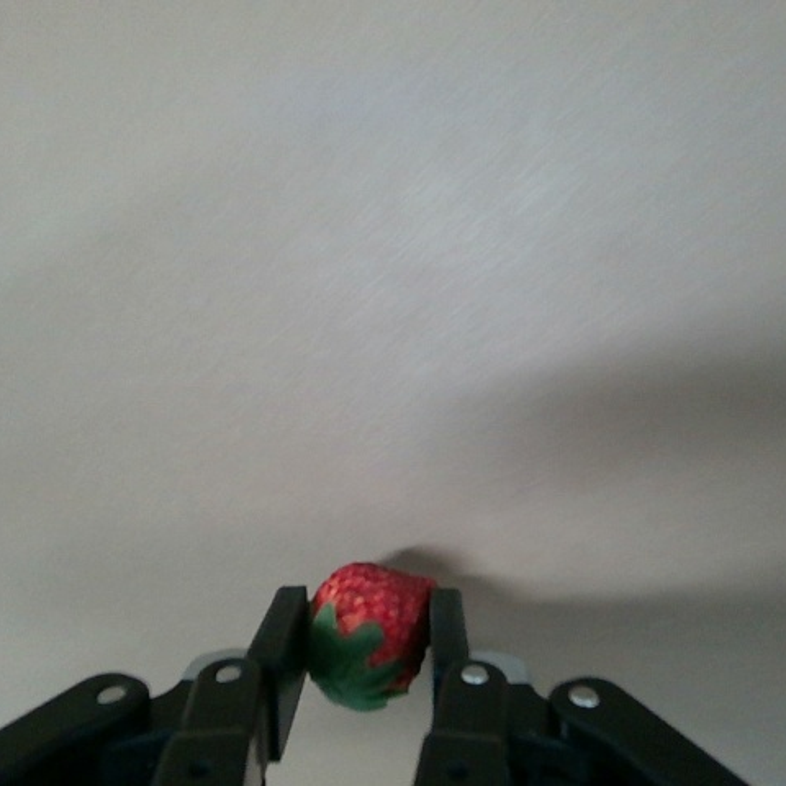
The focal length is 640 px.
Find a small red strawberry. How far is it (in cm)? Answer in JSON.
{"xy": [367, 645], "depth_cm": 14.0}
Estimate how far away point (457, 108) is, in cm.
14.7
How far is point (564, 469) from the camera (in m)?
0.150
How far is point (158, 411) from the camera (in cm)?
18.7
